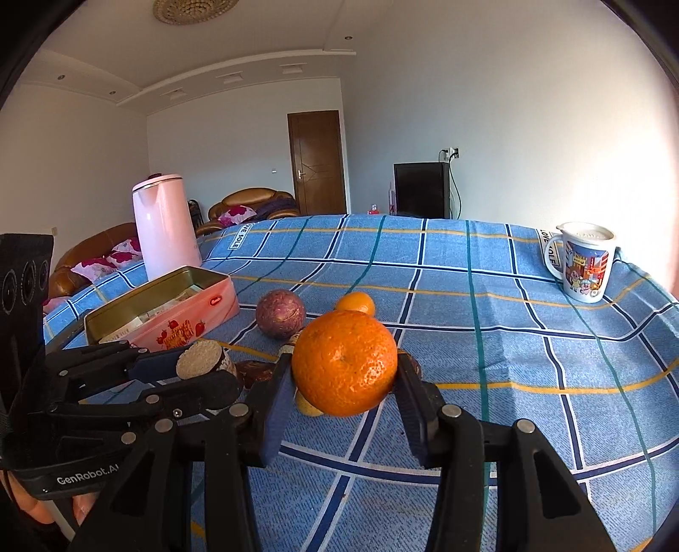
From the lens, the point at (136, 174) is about 290.4cm away.
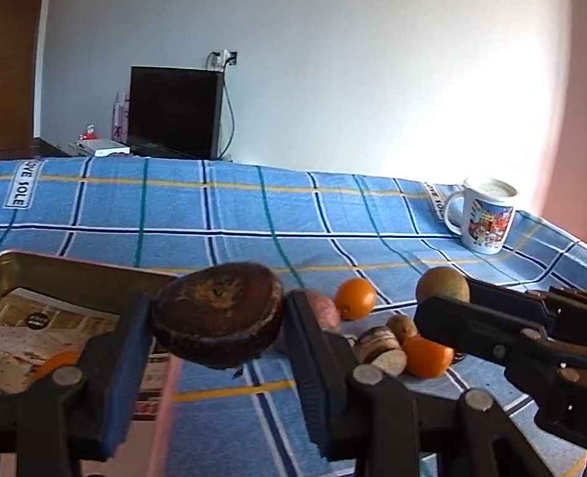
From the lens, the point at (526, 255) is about 52.4cm away.
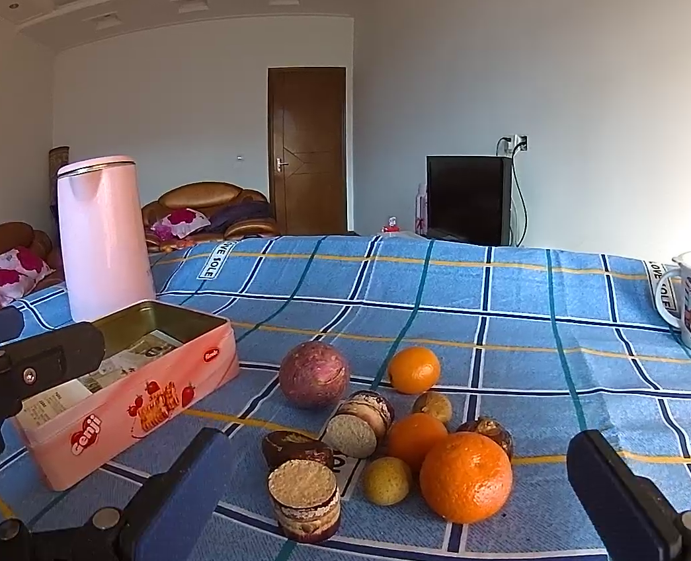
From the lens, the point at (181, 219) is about 350.4cm away.
